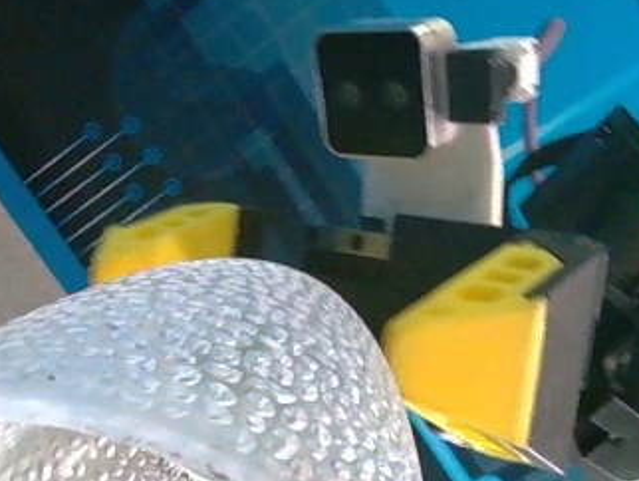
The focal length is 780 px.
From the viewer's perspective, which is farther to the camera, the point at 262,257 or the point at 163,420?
the point at 262,257

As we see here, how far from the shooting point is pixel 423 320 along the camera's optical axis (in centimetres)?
16.8

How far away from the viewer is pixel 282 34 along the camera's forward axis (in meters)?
0.758

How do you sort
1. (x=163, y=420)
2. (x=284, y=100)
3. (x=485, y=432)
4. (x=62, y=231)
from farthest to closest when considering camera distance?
(x=62, y=231), (x=284, y=100), (x=485, y=432), (x=163, y=420)

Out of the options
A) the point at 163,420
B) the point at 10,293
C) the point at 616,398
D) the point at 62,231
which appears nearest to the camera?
the point at 163,420

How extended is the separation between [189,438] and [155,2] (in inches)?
30.48

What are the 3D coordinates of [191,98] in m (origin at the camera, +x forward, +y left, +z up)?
(0.792, 0.124, 0.139)

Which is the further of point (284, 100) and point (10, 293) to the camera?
point (284, 100)

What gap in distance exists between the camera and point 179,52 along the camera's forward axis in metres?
0.787

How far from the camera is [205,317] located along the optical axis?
0.089 meters

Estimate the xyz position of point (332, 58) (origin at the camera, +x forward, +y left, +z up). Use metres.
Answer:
(0.253, -0.005, 0.058)

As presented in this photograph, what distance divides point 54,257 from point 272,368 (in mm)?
796

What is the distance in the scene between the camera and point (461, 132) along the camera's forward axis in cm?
25.0

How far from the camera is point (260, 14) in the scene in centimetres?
76.0

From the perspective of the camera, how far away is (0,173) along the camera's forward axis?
84.0 cm

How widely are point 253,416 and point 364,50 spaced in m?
0.192

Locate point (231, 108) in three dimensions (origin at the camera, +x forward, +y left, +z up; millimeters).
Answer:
(784, 85, 129)

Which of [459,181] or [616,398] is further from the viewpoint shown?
[616,398]

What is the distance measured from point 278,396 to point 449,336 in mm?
96

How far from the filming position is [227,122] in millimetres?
788

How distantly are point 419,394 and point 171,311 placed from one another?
0.090 m

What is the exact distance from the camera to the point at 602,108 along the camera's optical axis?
69.4 centimetres

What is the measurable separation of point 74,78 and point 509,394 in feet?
2.420
